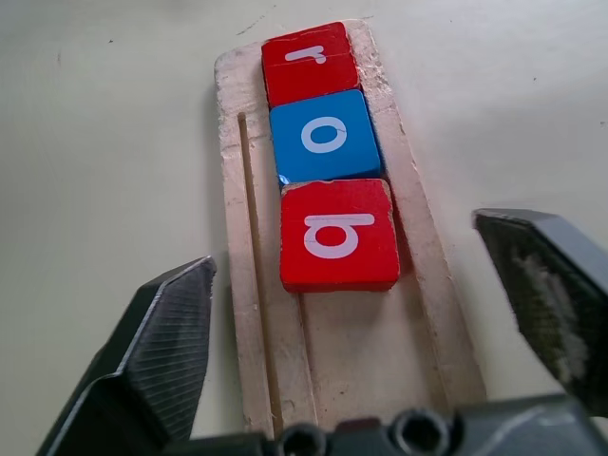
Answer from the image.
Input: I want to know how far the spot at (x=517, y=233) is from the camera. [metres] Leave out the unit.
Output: 0.078
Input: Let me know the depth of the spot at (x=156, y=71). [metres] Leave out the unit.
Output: 0.152
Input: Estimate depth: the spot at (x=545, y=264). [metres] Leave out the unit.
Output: 0.071
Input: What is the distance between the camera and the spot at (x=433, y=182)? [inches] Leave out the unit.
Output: 4.8
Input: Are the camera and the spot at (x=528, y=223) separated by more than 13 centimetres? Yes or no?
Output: No
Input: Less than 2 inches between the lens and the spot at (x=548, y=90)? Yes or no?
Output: No
